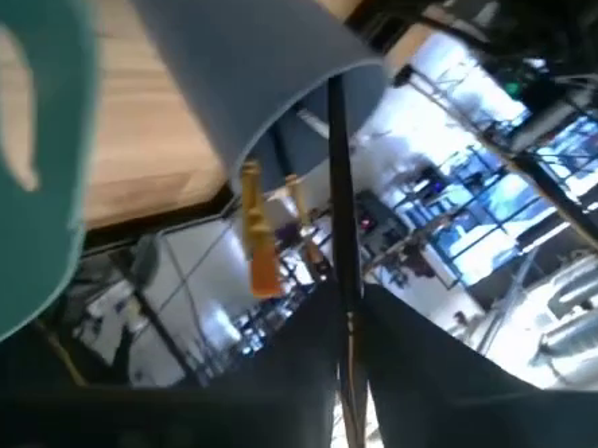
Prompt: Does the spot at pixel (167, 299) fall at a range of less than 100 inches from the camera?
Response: no

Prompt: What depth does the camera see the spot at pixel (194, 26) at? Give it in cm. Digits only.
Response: 17.8

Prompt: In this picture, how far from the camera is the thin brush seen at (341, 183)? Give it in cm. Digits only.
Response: 11.8

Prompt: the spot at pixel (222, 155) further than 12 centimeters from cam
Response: yes

